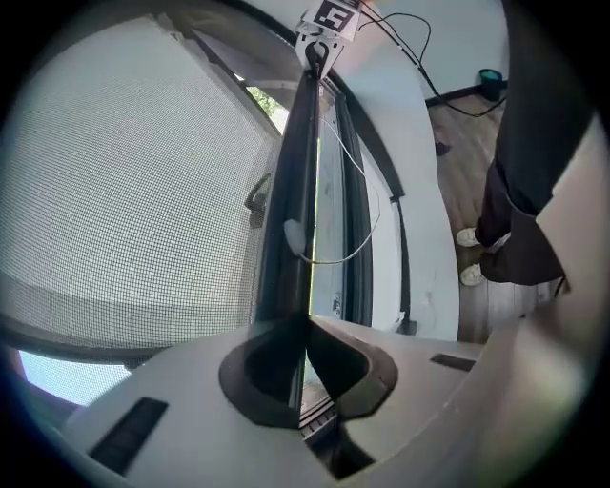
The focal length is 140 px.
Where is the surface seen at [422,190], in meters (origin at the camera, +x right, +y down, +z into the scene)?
(0.847, -0.385, 0.844)

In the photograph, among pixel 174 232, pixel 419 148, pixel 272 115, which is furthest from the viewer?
pixel 419 148

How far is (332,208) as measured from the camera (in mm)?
310

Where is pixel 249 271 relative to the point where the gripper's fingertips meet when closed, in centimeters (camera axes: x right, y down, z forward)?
(-17.5, 3.0, 29.5)

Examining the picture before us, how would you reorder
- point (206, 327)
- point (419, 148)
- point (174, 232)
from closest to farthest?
point (174, 232) → point (206, 327) → point (419, 148)

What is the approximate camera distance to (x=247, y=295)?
1.268 ft

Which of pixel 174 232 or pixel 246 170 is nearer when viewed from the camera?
pixel 174 232

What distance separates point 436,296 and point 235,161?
3.867ft

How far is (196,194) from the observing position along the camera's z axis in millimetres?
290

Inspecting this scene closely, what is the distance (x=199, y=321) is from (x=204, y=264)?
0.138 metres

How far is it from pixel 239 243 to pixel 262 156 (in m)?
0.358

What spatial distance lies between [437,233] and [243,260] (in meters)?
1.093

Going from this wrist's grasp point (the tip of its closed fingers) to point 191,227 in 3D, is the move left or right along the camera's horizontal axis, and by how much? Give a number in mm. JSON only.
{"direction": "left", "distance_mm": 271}

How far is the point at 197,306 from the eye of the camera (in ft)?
0.897

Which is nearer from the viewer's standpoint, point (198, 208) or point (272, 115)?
point (198, 208)

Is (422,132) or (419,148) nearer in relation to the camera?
(422,132)

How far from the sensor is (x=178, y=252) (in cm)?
25.0

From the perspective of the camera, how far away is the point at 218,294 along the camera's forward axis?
0.329 m

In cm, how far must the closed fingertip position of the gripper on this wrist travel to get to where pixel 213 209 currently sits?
36.3

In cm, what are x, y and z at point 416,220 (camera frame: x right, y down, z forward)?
(76.6, -15.5, 84.7)

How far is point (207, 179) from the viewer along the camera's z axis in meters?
0.314

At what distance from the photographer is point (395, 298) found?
2.257 ft

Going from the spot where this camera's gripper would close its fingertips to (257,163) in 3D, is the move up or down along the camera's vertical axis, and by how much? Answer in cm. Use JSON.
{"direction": "up", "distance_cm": 35.1}

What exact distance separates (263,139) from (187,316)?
0.654 metres

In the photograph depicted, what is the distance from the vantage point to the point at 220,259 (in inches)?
13.62

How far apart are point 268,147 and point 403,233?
969 millimetres

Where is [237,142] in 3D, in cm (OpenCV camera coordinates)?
(-22.7, -33.5, 39.6)
